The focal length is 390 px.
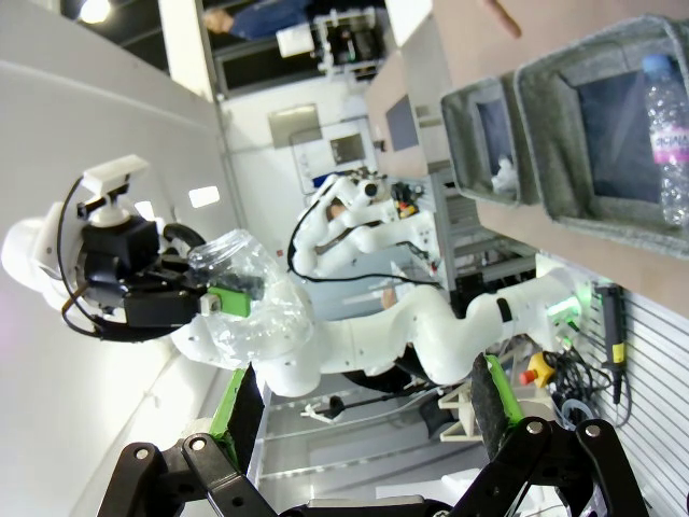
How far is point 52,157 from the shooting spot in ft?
6.164

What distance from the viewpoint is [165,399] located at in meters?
2.505

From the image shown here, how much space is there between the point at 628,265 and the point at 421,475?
3.154m

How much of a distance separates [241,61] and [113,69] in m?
3.083

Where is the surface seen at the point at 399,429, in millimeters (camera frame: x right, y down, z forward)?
(563, 1607, 3719)

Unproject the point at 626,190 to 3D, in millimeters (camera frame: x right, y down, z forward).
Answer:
(357, -99, 403)

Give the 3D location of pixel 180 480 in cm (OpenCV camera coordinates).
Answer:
(-4.5, 5.8, 9.2)

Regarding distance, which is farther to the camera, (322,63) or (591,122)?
(322,63)

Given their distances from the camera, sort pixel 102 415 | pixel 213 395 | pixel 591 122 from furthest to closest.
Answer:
1. pixel 213 395
2. pixel 102 415
3. pixel 591 122

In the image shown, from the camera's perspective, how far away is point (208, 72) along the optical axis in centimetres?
495.9

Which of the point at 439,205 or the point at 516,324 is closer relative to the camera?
the point at 516,324

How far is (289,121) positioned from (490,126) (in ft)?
17.677

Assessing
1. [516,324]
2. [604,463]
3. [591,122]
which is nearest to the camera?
[604,463]

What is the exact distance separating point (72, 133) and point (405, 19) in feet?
7.220

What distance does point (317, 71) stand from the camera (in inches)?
215.12

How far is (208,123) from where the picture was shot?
5077 mm

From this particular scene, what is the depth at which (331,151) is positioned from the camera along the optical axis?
5758 millimetres

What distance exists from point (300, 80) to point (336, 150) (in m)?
1.226

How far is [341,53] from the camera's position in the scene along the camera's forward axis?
14.510ft

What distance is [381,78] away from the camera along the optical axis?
203.9 cm

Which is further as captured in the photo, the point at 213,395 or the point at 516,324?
the point at 213,395

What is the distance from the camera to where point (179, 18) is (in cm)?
440.5

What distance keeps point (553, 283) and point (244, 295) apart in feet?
2.459
